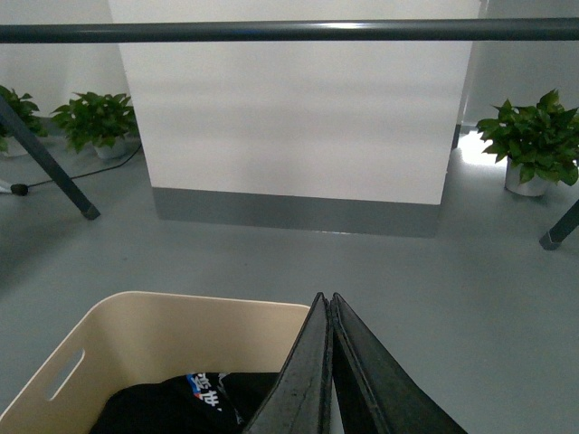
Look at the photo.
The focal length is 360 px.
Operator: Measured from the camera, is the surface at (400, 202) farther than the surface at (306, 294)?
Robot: yep
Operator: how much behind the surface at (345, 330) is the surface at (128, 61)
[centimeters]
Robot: 86.1 cm
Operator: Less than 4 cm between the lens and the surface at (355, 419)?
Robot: nope
